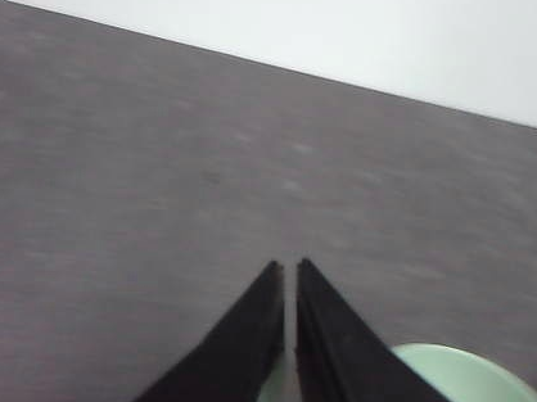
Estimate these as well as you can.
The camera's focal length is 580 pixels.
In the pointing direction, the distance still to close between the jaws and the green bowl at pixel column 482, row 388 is 178mm.
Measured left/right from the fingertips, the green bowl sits 116mm right.
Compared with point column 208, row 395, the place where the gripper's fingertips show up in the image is higher.
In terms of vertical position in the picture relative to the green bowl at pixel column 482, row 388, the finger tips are further up.
